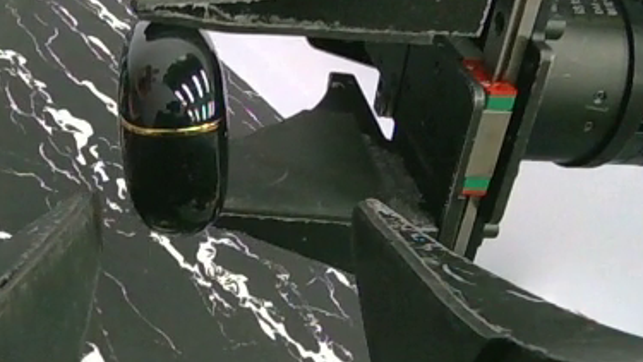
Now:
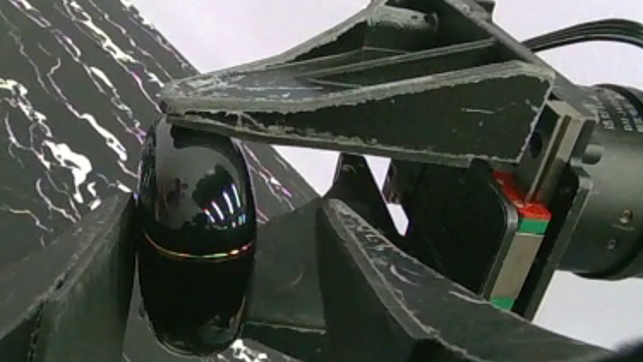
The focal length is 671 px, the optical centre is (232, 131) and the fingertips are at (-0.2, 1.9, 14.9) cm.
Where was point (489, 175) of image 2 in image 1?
[459, 63]
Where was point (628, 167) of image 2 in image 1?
[598, 48]
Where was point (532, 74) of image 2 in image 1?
out of view
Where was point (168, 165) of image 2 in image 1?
[140, 57]
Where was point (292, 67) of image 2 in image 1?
out of view
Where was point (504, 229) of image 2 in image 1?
[472, 106]
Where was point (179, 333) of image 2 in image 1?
[162, 215]
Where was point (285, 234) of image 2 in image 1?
[272, 142]
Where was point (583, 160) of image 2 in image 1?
[546, 35]
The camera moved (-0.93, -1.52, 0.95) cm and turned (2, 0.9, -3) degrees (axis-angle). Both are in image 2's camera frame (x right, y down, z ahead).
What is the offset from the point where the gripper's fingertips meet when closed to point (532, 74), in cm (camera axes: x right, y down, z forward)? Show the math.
In image 1: out of view, so can't triangulate
Estimated depth ≈ 13.5 cm
Right of the camera = (x - centre x) × depth / focal length = (532 - 232) × 13.5 / 671 = 6.0 cm
Down from the camera = (y - centre y) × depth / focal length = (74 - 131) × 13.5 / 671 = -1.1 cm
Offset = (right, down, depth) - fingertips = (6.0, -1.1, 13.5) - (-0.2, 1.9, 14.9) = (6.2, -3.0, -1.4) cm
Between the fingers? no
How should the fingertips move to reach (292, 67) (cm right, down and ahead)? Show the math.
In image 1: out of view, so can't triangulate
Estimated depth ≈ 16.1 cm
Right of the camera = (x - centre x) × depth / focal length = (292 - 232) × 16.1 / 671 = 1.4 cm
Down from the camera = (y - centre y) × depth / focal length = (67 - 131) × 16.1 / 671 = -1.5 cm
Offset = (right, down, depth) - fingertips = (1.4, -1.5, 16.1) - (-0.2, 1.9, 14.9) = (1.6, -3.4, 1.2) cm
Between the fingers? no
